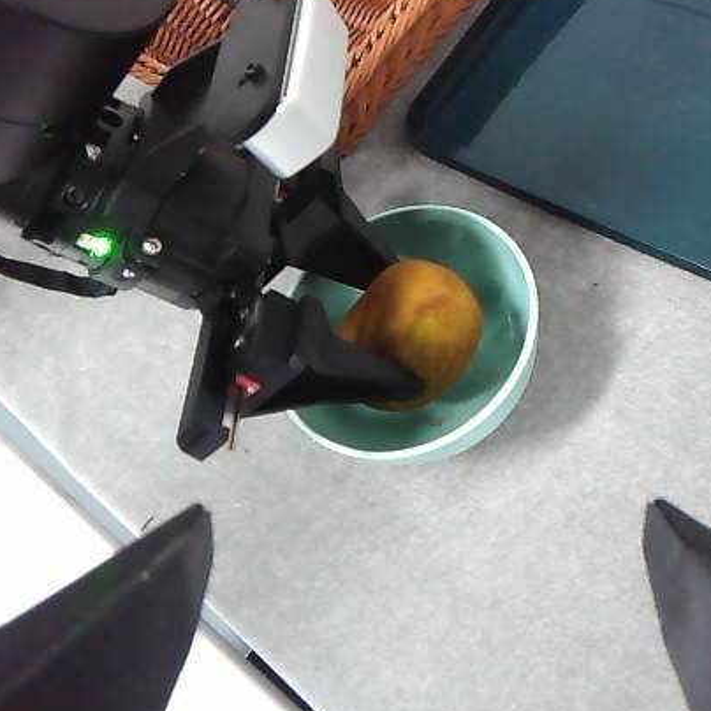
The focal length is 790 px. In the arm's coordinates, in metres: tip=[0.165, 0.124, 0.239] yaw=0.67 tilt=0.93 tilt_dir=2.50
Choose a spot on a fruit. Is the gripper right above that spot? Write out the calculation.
Fruit: at (416, 326)
Going straight down, the gripper lands at: (614, 685)
Offset right in the image ≈ -0.053 m
Offset up in the image ≈ 0.123 m
Image right, in the arm's axes = (cos(yaw), sin(yaw)) = (cos(0.67), sin(0.67)) = (0.784, 0.621)
Image up, in the arm's axes = (-sin(yaw), cos(yaw)) = (-0.621, 0.784)
Move = offset right × image right + offset up × image up = -0.053 × (0.784, 0.621) + 0.123 × (-0.621, 0.784) = (-0.118, 0.064) m
New position = tip + move = (0.165, 0.124) + (-0.118, 0.064) = (0.047, 0.188) m
Distance to move = √((-0.118)² + 0.064²) = 0.134 m
Lined up (within 0.02 m)? 0.134 ≥ 0.02, so no
